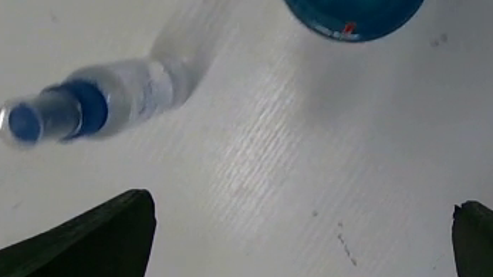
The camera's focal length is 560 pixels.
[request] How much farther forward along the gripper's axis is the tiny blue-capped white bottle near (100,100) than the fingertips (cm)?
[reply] Roughly 6.8 cm ahead of the tips.
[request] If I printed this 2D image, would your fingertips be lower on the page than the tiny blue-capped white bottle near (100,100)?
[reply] Yes.
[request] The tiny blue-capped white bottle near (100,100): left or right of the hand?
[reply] I'd say left.
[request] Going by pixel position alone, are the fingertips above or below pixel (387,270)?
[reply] In the photo, the fingertips are above pixel (387,270).
